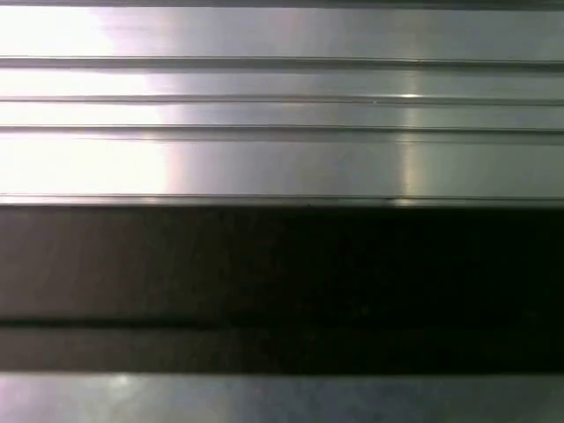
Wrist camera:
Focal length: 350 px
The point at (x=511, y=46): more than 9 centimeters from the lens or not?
Yes.
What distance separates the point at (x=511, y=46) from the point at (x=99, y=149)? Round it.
About 25 centimeters.
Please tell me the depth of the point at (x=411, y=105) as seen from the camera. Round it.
About 20 centimeters.
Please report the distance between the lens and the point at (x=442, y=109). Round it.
About 20 centimeters.
